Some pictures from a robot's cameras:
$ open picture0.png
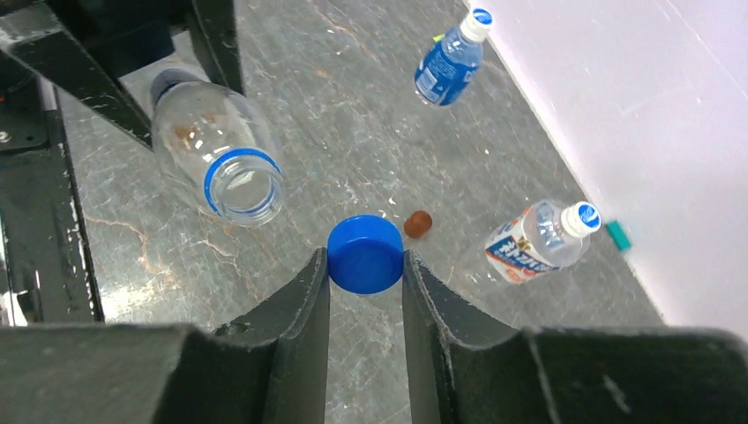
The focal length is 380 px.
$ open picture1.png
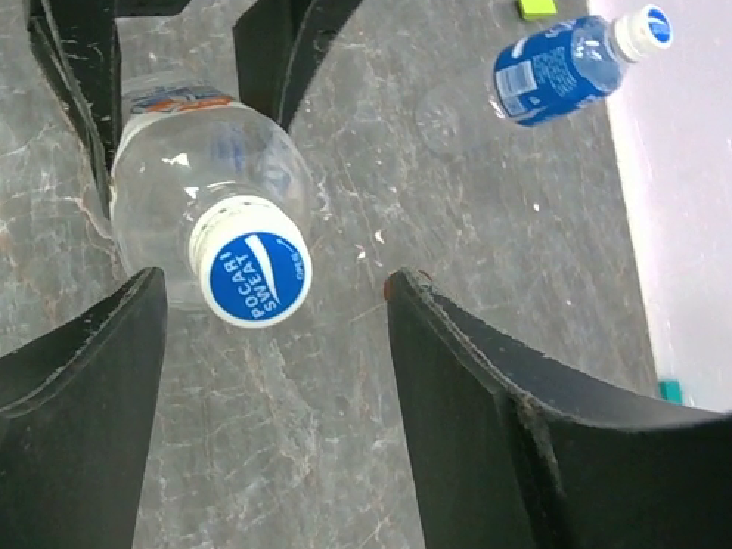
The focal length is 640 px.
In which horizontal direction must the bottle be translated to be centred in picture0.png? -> right
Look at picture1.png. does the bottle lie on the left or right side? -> right
